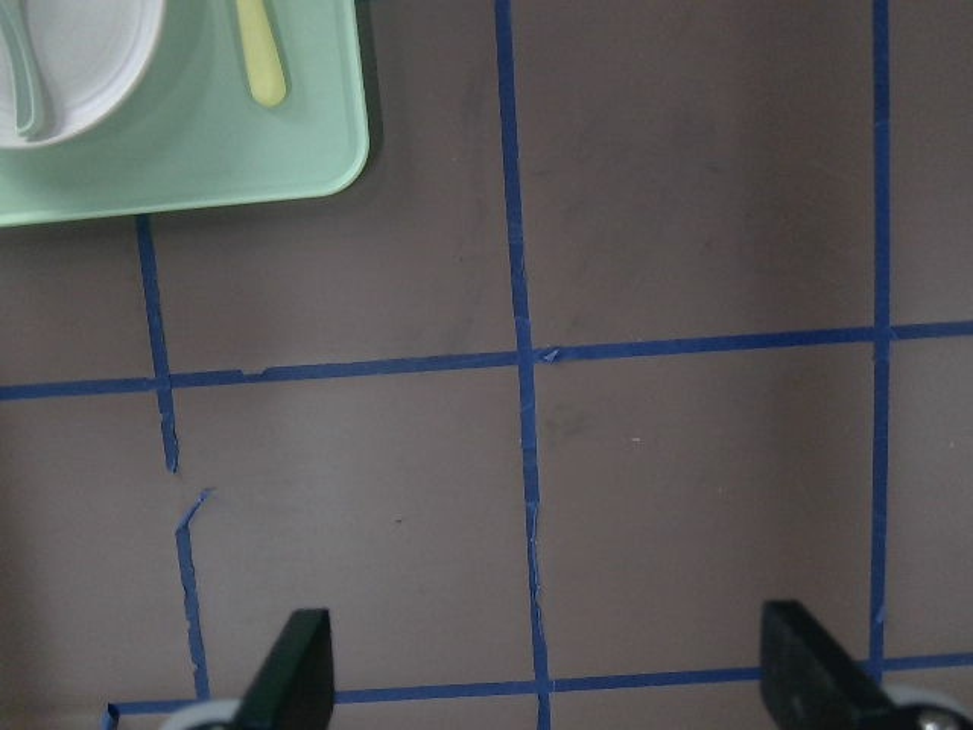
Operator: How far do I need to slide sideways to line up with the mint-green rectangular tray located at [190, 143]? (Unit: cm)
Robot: 20.6 cm left.
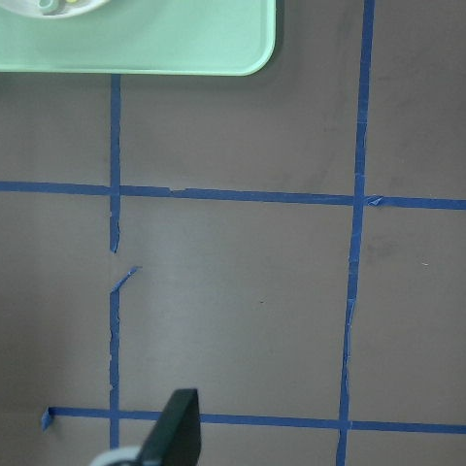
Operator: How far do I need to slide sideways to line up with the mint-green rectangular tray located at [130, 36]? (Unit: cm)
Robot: 17.7 cm left.
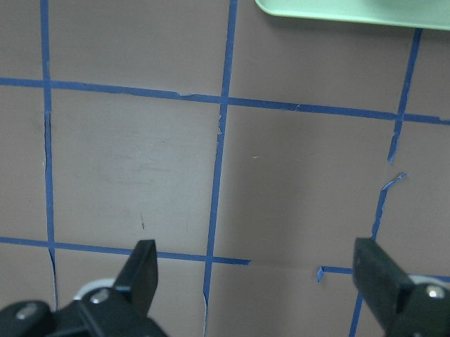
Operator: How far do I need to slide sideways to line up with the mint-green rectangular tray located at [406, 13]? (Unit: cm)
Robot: 20.4 cm right.
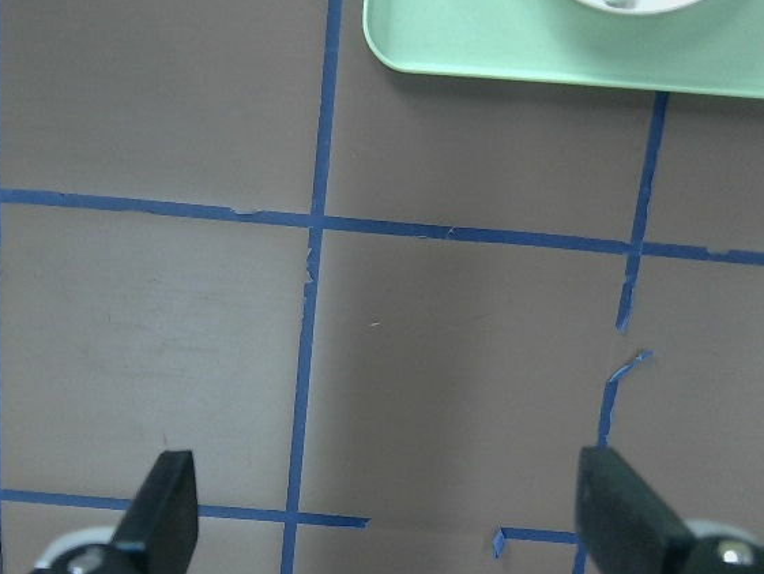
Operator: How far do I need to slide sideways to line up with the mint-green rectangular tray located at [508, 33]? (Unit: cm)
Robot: 10.0 cm right.
